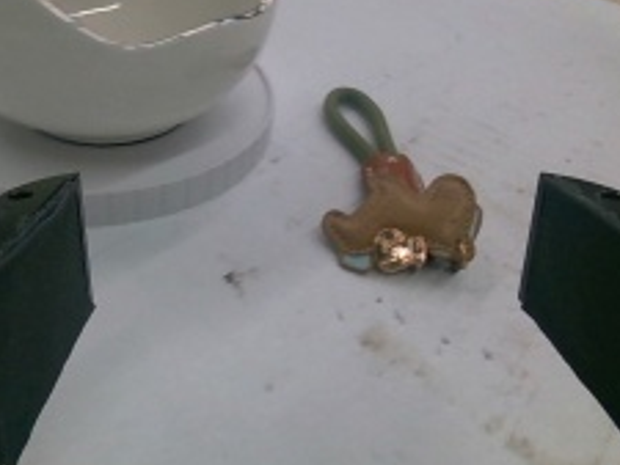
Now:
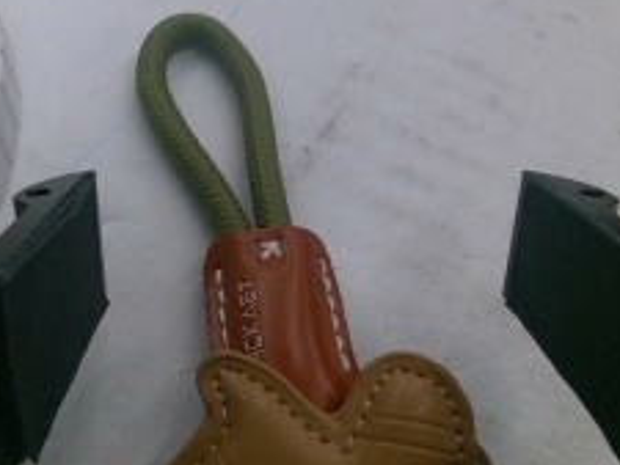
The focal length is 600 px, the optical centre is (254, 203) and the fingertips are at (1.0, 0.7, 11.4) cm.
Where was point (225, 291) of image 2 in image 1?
[373, 172]
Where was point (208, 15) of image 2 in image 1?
[356, 88]
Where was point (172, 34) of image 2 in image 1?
[339, 95]
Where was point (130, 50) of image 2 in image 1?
[318, 101]
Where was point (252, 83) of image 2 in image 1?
[376, 114]
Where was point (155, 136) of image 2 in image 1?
[332, 130]
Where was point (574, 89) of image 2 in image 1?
[543, 141]
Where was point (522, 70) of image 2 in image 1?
[514, 131]
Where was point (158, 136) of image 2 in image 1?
[333, 129]
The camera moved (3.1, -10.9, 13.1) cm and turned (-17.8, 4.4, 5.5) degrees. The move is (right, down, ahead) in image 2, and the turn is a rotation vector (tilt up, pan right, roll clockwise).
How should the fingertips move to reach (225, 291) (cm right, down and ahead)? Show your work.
Same point in image 1: (373, 172)
Lens distortion: small
Corrected for the turn = (373, 172) rotated by (17.8, -4.4, -5.5) degrees = (319, -33)
Shift in y = -33 - 291 = -324 px
Pixels from centre = -33 - 203 = -236 px
Depth = (focal length × move down - pixels from centre × move ahead) / shift = (600 × (-10.9) - (-236) × 13.1) / (-324) = (-6540 - (-3091.6)) / (-324) = -3448.4 / (-324) = 10.6 cm
Right of the camera = (x - centre x) × depth / focal length = (225 - 254) × 10.6 / 600 = -0.5 cm
Down from the camera = (y - centre y) × depth / focal length = (291 - 203) × 10.6 / 600 = 1.6 cm
From the fingertips = (right, down, depth) - fingertips = (-0.5, 1.6, 10.6) - (1.0, 0.7, 11.4) = (-1.5, 0.9, -0.8) cm
Would the fingertips close on that exact spot? yes
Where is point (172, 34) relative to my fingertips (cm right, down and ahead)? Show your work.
Same point in image 1: (339, 95)
Lens distortion: small
Corrected for the turn = (339, 95) rotated by (17.8, -4.4, -5.5) degrees = (278, -121)
Shift in y = -121 - 34 = -155 px
Pixels from centre = -121 - 203 = -324 px
Depth = (focal length × move down - pixels from centre × move ahead) / shift = (600 × (-10.9) - (-324) × 13.1) / (-155) = (-6540 - (-4244.4)) / (-155) = -2295.6 / (-155) = 14.8 cm
Right of the camera = (x - centre x) × depth / focal length = (172 - 254) × 14.8 / 600 = -2.0 cm
Down from the camera = (y - centre y) × depth / focal length = (34 - 203) × 14.8 / 600 = -4.2 cm
From the fingertips = (right, down, depth) - fingertips = (-2.0, -4.2, 14.8) - (1.0, 0.7, 11.4) = (-3.0, -4.9, 3.4) cm
Would the fingertips close on that exact spot? no
